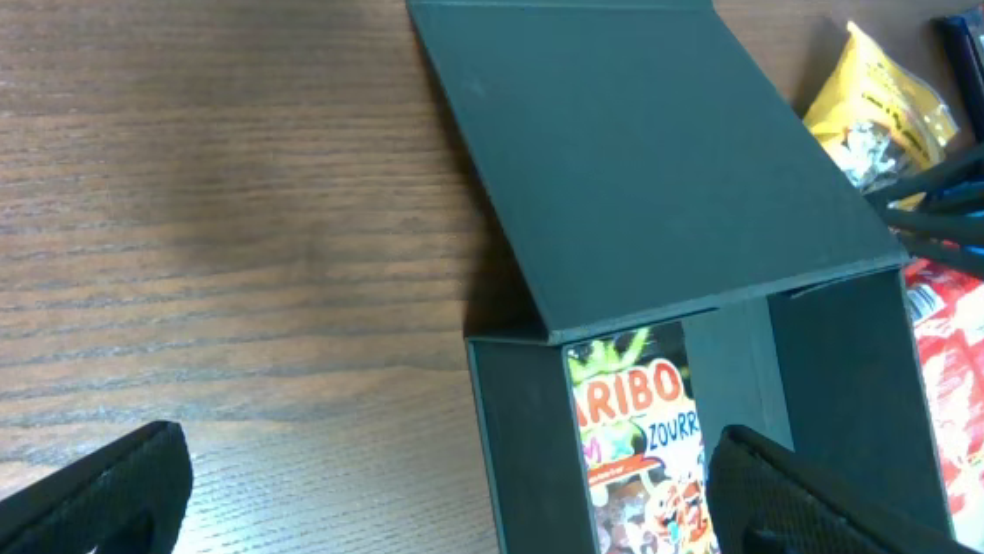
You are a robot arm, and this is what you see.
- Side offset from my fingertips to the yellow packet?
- right: 274 mm
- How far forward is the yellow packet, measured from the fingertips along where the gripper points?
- 283 mm
